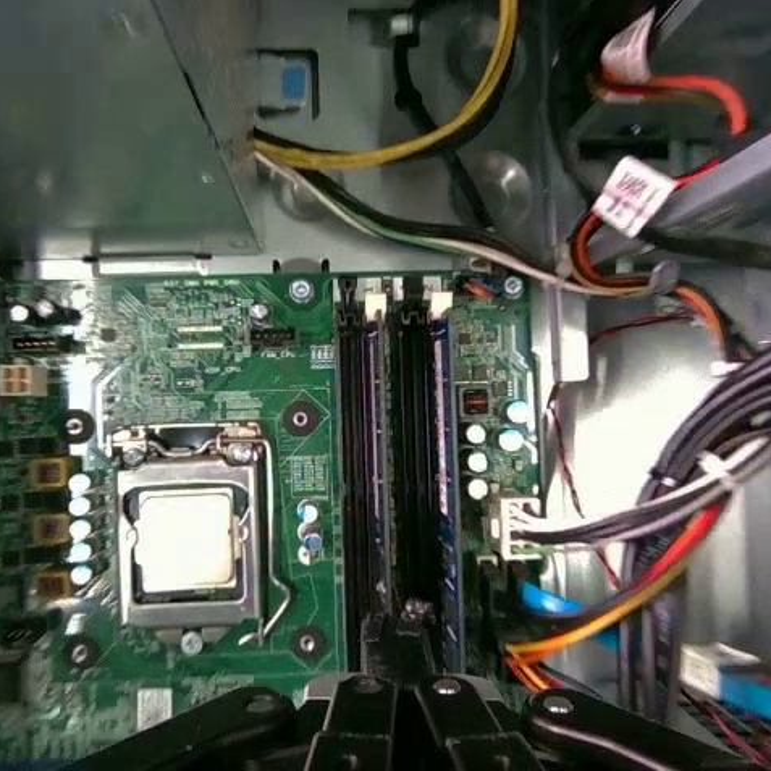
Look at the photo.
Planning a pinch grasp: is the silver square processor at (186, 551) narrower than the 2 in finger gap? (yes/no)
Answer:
Yes.
